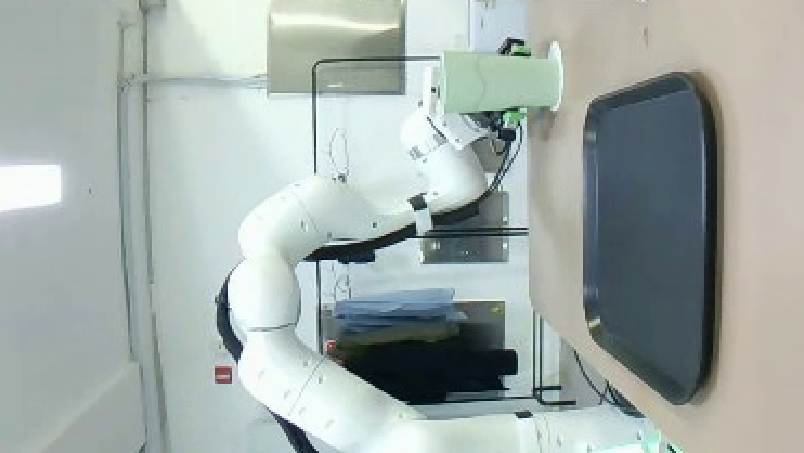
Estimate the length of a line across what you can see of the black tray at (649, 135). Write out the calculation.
Actual size ≈ 26.3 cm
Edge pixels: (650, 81), (650, 384)
Apparent size = 384 - 81 = 303 px
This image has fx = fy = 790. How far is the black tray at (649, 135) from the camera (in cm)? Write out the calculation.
Depth = focal length × actual size / apparent size = 790 × 26.3 / 303 = 68.6 cm
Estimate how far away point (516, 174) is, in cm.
443.9
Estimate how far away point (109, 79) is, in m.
3.74
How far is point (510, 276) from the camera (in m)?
4.39
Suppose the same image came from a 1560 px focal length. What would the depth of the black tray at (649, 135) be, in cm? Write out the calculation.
Depth = focal length × actual size / apparent size = 1560 × 26.3 / 303 = 135.4 cm
